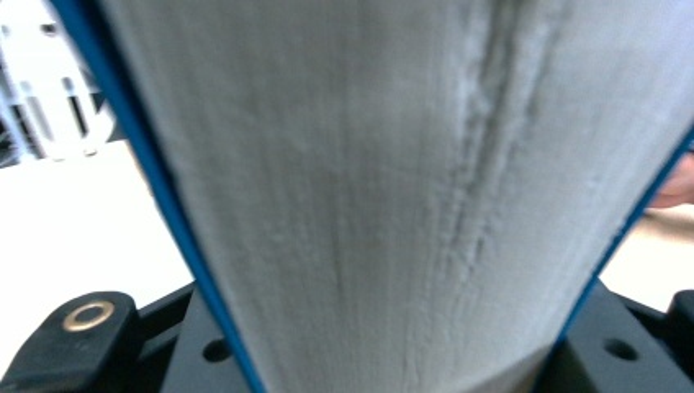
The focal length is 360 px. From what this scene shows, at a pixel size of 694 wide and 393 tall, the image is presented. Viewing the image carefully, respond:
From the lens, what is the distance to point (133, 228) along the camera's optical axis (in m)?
0.297

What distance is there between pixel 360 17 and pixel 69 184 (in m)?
0.413

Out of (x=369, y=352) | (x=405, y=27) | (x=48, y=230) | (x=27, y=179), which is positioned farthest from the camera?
(x=27, y=179)

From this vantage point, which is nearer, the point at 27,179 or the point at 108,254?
the point at 108,254

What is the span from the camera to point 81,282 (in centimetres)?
24.6

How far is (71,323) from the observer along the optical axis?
63 millimetres

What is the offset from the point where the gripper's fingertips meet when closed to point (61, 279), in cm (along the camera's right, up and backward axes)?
(-21.1, -5.6, -13.6)

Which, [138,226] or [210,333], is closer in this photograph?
[210,333]

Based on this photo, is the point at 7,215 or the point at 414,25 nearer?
the point at 414,25

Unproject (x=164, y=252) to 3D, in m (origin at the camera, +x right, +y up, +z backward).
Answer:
(-0.142, -0.044, -0.276)

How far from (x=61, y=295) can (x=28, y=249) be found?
6.6cm

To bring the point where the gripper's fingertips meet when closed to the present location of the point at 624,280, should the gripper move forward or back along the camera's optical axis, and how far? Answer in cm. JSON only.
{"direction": "forward", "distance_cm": 18.2}

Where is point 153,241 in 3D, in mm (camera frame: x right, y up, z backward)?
(-156, -36, -285)

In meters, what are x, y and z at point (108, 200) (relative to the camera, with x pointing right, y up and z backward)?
(-0.220, -0.003, -0.326)

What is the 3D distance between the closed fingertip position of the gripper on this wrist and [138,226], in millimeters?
265

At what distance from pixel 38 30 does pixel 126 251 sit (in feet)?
0.533

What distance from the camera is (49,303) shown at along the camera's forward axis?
230 millimetres

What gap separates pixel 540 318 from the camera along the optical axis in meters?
0.056

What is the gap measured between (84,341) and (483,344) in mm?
66

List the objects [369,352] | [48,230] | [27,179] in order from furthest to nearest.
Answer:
[27,179], [48,230], [369,352]

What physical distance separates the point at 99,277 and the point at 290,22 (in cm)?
28.5

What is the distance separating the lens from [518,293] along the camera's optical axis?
0.174 feet

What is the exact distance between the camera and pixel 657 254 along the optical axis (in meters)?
0.328

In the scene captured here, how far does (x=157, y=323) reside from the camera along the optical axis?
72 mm

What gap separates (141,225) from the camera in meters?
0.301

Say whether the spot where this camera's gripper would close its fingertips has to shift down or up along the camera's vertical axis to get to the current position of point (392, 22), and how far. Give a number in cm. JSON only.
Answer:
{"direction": "up", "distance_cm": 2.0}

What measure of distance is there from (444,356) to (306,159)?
40 millimetres
